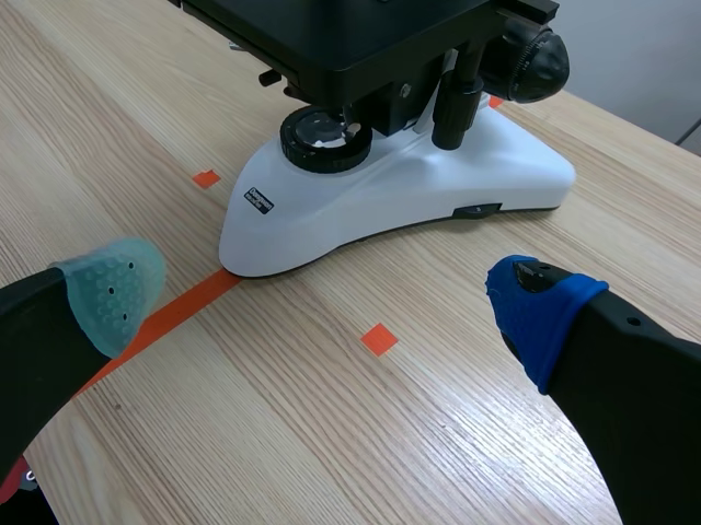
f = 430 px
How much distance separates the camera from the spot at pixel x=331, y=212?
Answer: Maybe 0.295 metres.
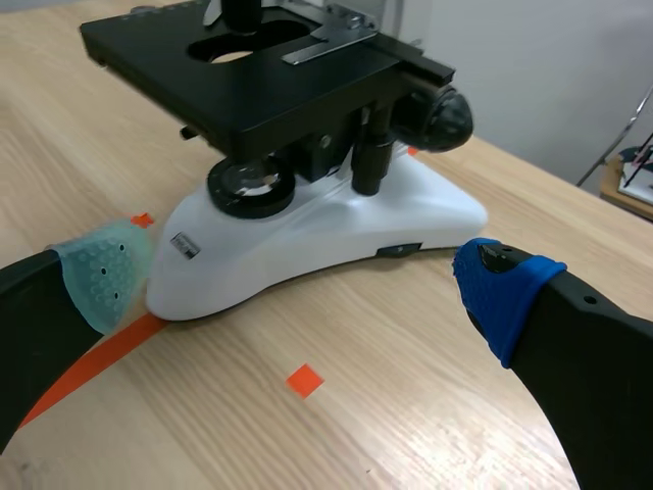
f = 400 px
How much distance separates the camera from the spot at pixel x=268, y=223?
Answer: Maybe 0.285 metres.
